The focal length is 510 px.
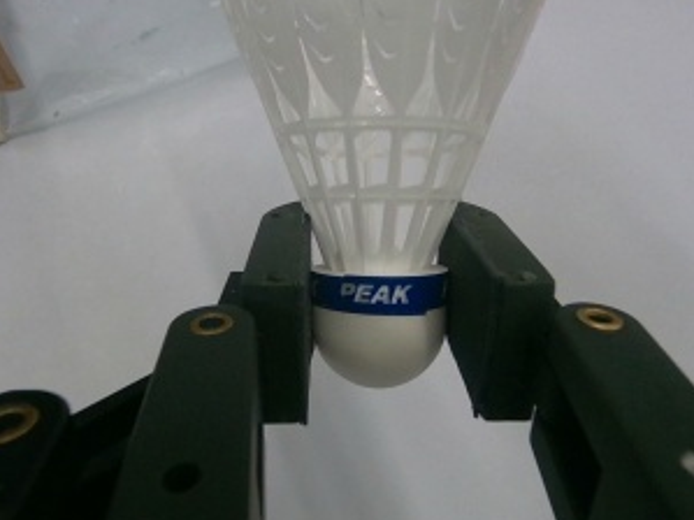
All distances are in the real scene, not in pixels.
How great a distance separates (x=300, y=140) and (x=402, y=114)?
0.059ft

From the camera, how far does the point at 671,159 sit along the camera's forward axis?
0.745 feet

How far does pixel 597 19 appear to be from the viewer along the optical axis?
26.0cm

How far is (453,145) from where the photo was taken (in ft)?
0.281

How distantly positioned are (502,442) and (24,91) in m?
0.272

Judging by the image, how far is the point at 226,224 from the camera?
8.55 inches

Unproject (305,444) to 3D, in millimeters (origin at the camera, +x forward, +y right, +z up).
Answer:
(182, -15, -67)

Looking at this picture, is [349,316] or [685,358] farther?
[685,358]

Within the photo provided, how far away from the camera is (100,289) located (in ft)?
0.676

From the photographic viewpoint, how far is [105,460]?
0.220ft

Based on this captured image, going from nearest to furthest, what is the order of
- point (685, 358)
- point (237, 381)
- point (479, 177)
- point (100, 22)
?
point (237, 381)
point (685, 358)
point (479, 177)
point (100, 22)

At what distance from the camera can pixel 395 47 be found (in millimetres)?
76

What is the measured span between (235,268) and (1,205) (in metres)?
0.114

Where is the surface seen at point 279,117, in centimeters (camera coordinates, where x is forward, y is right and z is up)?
(8.7, -1.2, 2.5)

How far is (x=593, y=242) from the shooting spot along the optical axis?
212 mm

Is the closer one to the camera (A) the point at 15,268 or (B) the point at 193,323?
(B) the point at 193,323

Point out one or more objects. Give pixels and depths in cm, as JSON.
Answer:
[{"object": "plastic shuttlecock", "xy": [381, 161], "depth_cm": 8.4}]
